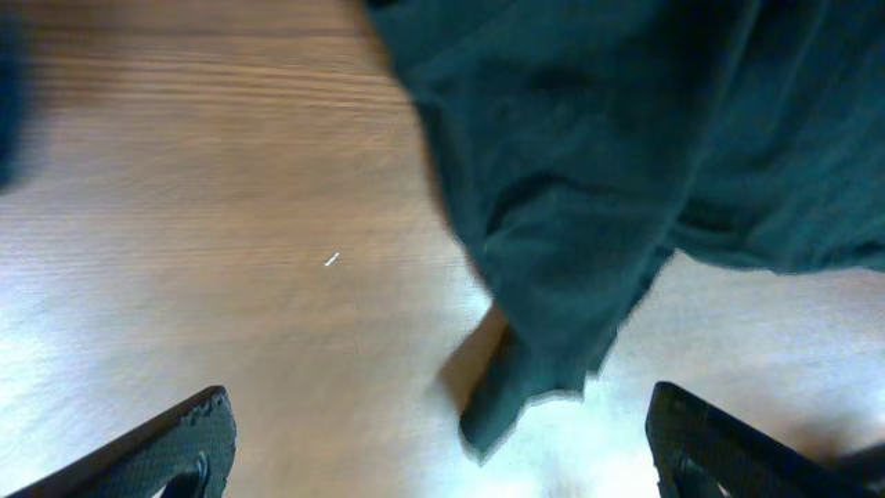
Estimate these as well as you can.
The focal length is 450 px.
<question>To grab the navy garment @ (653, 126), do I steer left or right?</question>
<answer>I'd say right.</answer>
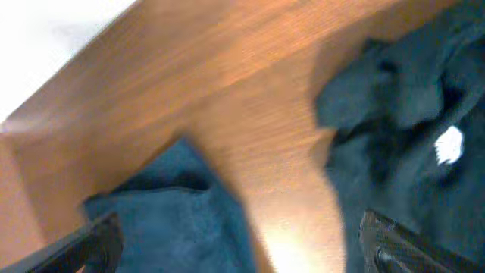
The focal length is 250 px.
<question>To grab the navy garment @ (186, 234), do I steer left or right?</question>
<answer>I'd say left.</answer>
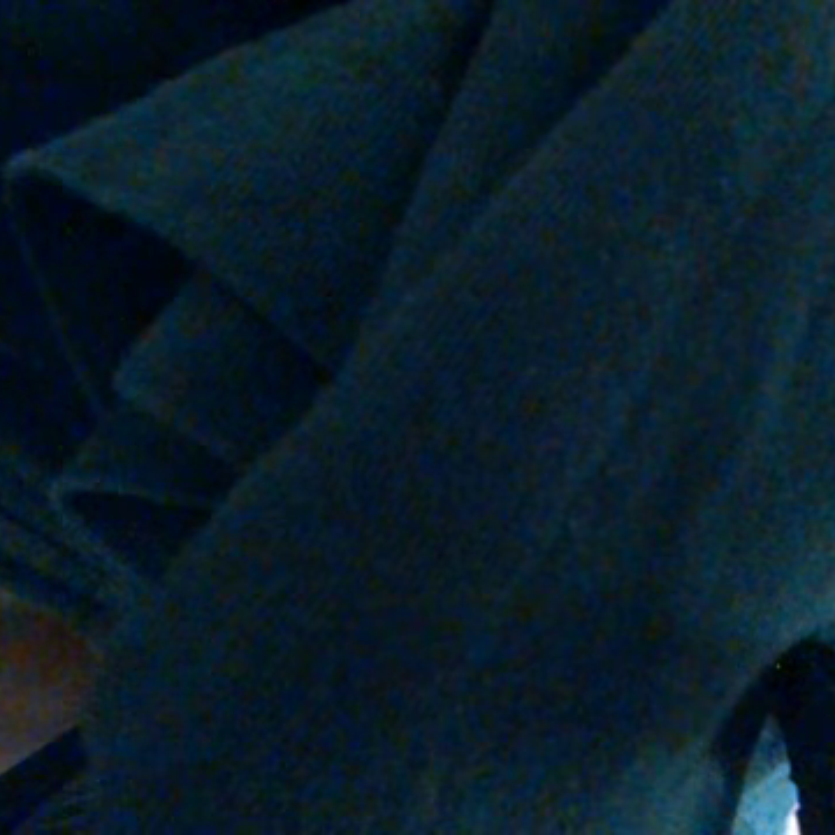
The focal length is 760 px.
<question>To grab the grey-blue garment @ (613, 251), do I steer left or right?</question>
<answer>I'd say right.</answer>
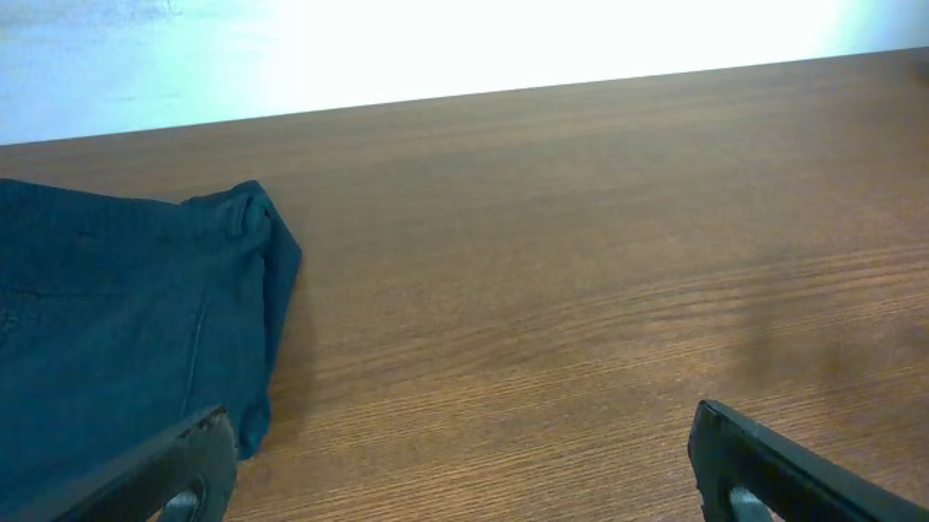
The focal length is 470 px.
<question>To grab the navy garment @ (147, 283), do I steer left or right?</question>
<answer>I'd say left.</answer>
